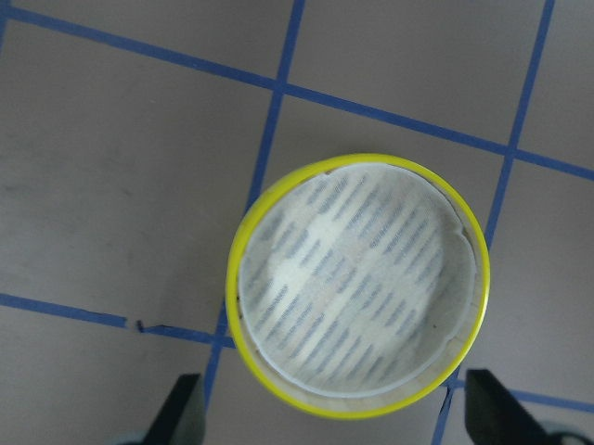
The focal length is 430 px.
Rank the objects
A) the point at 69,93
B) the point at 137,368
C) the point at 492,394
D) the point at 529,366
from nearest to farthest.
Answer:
the point at 492,394 → the point at 69,93 → the point at 137,368 → the point at 529,366

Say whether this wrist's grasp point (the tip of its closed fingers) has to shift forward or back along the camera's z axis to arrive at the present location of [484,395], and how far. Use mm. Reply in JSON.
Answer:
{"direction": "back", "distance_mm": 30}

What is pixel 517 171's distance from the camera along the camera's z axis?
429 mm

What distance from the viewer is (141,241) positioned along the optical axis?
0.382 metres

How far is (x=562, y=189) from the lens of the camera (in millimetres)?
438

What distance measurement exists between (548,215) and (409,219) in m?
0.161

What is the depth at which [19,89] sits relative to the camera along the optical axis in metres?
0.359

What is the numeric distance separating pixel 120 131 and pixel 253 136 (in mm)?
116

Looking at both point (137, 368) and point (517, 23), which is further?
point (517, 23)

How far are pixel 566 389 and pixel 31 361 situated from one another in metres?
0.531

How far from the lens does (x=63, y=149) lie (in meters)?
0.368

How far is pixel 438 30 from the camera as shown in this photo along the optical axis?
16.03 inches

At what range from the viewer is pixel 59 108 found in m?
0.365

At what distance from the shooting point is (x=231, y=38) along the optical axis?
381 mm

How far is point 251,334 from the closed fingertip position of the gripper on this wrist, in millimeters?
223

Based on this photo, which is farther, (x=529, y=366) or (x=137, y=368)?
(x=529, y=366)

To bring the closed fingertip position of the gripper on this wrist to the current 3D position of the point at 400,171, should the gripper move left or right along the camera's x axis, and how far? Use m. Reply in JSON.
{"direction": "right", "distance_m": 0.074}

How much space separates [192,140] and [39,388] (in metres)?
0.260

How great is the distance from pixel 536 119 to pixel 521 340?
0.745 ft

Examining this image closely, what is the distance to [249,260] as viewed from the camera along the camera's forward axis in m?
0.374

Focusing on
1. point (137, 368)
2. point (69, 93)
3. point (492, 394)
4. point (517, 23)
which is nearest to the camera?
point (492, 394)

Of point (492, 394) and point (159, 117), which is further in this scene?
point (159, 117)

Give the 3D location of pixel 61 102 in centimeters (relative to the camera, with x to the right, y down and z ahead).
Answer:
(-20.6, -10.0, 36.5)

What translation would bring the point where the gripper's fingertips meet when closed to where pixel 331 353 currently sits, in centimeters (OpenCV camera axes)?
(1.6, 6.2, 22.9)

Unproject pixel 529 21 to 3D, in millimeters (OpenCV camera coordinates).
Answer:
(223, -195, 419)

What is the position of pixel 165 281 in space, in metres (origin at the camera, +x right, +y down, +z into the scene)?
(-0.124, 0.056, 0.388)

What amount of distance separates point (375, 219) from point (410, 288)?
72mm
